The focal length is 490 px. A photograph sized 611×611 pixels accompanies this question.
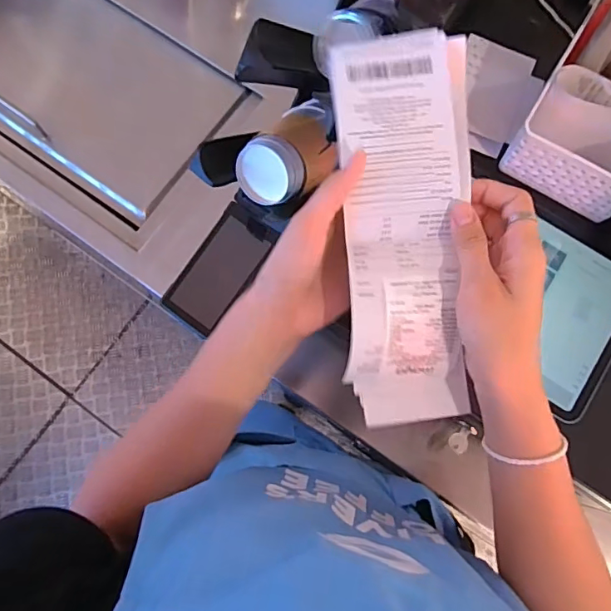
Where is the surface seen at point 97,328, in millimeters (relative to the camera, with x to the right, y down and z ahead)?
(-612, 69, 1449)

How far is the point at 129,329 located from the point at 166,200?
2.907ft

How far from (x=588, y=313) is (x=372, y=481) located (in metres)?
0.272

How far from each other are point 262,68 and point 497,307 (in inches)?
11.19

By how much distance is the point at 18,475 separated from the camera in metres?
1.353

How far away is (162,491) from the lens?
13.64 inches

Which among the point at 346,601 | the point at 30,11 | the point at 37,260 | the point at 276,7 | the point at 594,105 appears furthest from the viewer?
the point at 37,260

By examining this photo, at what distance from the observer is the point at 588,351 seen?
0.477 metres

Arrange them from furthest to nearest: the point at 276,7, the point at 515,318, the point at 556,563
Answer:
the point at 276,7 > the point at 556,563 > the point at 515,318

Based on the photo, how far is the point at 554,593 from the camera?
1.104ft

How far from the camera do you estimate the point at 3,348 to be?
1.423m

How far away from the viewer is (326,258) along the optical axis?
14.12 inches

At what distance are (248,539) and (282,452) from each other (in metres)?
0.233

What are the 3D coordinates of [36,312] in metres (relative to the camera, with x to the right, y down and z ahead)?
(-0.792, 0.020, 1.451)

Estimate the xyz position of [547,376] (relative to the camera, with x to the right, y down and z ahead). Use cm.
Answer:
(23.6, 6.9, 47.7)

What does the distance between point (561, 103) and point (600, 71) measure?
0.058m

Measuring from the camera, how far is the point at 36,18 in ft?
2.839

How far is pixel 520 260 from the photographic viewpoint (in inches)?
12.04

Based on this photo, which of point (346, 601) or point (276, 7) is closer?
point (346, 601)

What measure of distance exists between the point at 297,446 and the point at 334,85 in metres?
0.360

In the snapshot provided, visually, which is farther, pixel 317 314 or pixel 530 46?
pixel 530 46

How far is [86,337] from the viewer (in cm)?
144.3

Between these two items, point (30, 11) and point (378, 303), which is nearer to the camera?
point (378, 303)
